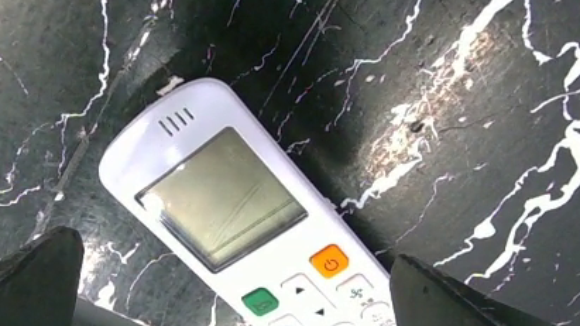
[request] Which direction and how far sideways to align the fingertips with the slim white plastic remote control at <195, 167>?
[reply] Left 10 mm.
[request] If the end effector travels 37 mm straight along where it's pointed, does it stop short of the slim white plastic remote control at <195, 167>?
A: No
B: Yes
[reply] A: No
